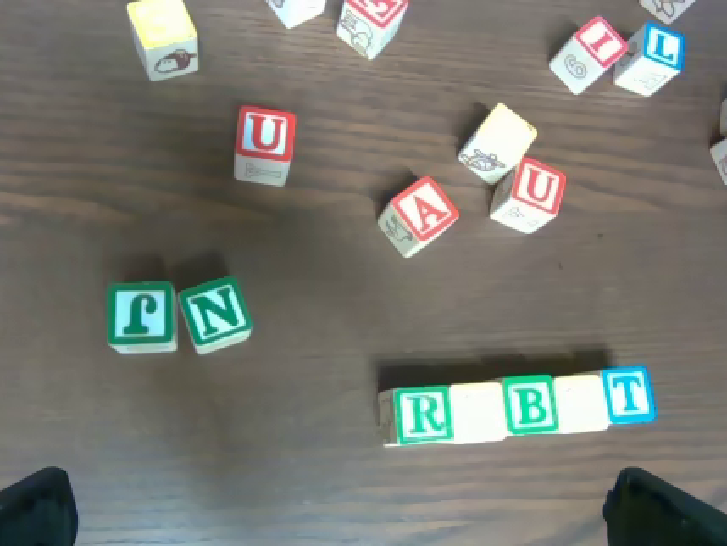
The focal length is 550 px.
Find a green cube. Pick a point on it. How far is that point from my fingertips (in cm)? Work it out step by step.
Where the fingertips would meet: at (331, 501), depth: about 9.5 cm
Green cube: at (141, 312), depth: about 26.2 cm
Ahead = object depth - fingertip depth = 26.2 - 9.5 = 16.7 cm
Right of the fingertips: about -9.2 cm
Down from the fingertips: about -3.0 cm
Distance = sqrt(ahead^2 + right^2 + down^2) = sqrt(16.7^2 + (-9.2)^2 + (-3.0)^2) = 19.3 cm
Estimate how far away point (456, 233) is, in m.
0.337
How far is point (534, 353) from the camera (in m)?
0.330
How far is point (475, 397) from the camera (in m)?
0.284
